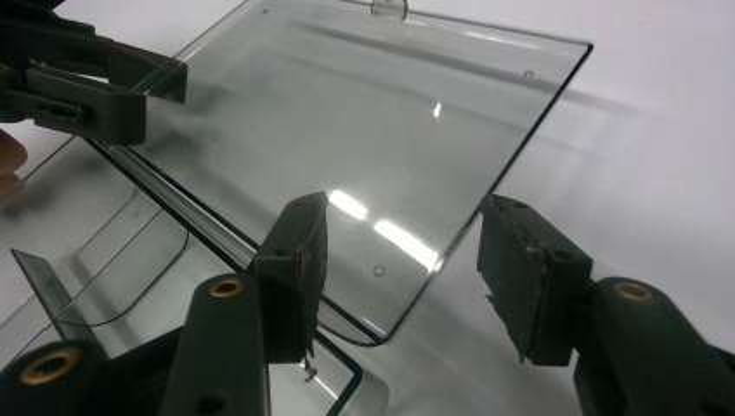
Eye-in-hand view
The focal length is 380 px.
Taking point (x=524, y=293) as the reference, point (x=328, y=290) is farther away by 2.9 in.
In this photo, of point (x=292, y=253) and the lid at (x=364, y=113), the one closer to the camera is point (x=292, y=253).
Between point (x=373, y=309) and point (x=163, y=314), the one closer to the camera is point (x=373, y=309).
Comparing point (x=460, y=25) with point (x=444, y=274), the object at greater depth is point (x=460, y=25).
